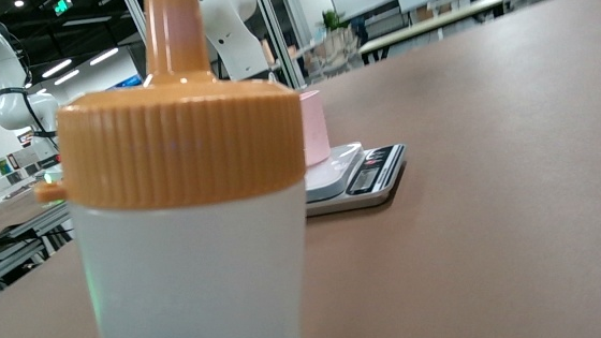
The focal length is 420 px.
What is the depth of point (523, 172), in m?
0.387
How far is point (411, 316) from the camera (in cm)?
27.1
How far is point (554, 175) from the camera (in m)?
0.359
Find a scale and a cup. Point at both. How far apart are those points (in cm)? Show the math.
Scale: at (360, 174), depth ~ 48.8 cm
Cup: at (313, 127), depth ~ 51.7 cm
Difference across the image ~ 7.8 cm
Depth difference = 51.7 - 48.8 = 2.9 cm
Straight-line distance = sqrt(difference across the image**2 + depth difference**2) = sqrt(7.8**2 + 2.9**2) = 8.3 cm
